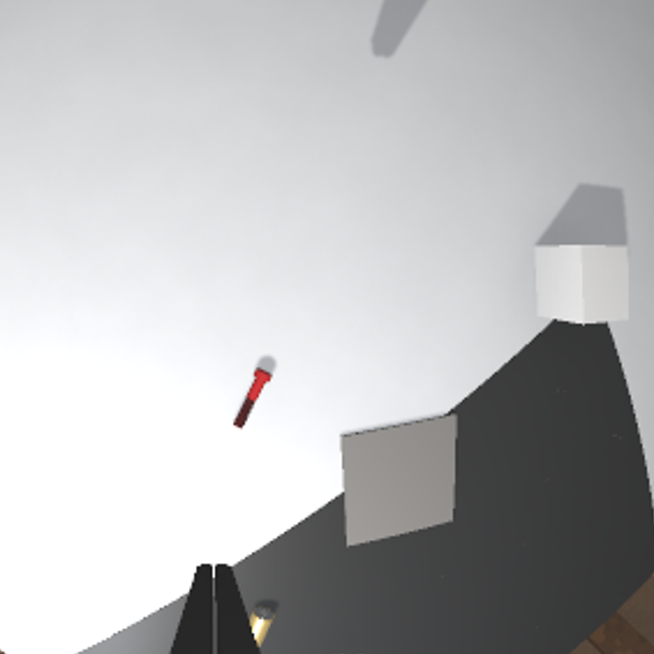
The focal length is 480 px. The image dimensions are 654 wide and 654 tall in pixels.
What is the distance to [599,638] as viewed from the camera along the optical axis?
1588 mm

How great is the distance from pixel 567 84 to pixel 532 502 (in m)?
0.383

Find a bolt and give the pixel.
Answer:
(253, 396)

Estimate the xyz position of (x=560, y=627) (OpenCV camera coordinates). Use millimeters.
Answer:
(304, 339, 456)

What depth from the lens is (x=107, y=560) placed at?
31.4 cm

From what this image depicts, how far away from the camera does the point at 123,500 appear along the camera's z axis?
31.3cm

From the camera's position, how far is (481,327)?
1.216 ft

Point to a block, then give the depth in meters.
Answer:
[583,283], 0.325 meters

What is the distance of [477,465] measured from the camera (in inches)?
15.15

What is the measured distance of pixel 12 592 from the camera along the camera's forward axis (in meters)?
0.295

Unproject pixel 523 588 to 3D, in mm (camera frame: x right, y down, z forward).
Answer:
(220, 258, 425)

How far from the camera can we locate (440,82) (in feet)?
1.124

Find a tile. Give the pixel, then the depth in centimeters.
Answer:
(398, 479), 36.3 centimeters

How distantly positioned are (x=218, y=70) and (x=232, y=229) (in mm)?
117

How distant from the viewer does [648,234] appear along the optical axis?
1.363ft
